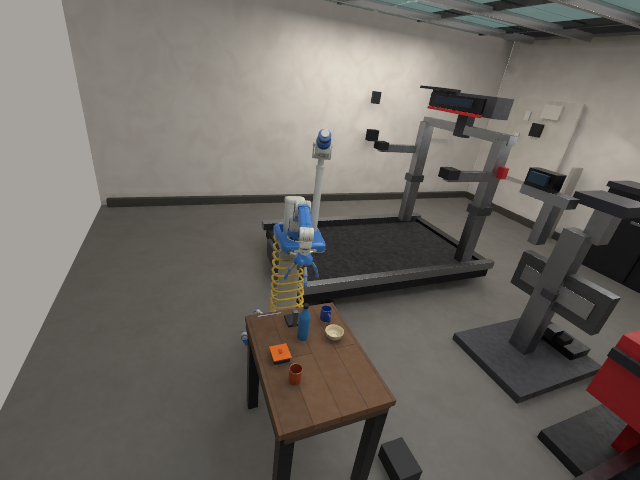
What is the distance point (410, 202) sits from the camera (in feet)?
16.220

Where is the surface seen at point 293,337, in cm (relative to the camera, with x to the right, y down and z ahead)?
(-15.6, 57.2, 192.5)

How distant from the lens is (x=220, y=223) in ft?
16.445

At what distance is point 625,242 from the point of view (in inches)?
181.71

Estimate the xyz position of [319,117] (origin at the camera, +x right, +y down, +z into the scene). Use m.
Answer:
(-0.009, -2.155, 5.770)

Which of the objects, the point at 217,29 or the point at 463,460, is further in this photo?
the point at 217,29

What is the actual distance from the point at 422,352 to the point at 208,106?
4562 millimetres

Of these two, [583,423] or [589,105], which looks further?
[589,105]

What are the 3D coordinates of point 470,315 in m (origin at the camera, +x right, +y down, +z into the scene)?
(1.663, 0.834, 3.624)

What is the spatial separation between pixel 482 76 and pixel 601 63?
1917mm

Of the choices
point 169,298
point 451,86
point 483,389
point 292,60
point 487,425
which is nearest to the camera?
point 487,425

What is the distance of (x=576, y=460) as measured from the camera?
2.180 meters

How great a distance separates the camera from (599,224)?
2472 mm

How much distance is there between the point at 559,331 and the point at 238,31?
5431mm

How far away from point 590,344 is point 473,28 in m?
4.936

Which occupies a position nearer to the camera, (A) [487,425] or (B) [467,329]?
(A) [487,425]

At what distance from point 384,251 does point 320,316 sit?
2.254 metres

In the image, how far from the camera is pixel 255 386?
2.246m

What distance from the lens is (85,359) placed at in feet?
8.370

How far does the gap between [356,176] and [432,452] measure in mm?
5152

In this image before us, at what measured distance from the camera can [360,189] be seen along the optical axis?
6763 mm

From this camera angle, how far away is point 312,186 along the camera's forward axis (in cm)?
632.9

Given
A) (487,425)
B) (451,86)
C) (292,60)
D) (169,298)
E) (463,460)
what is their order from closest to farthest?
(463,460)
(487,425)
(169,298)
(292,60)
(451,86)
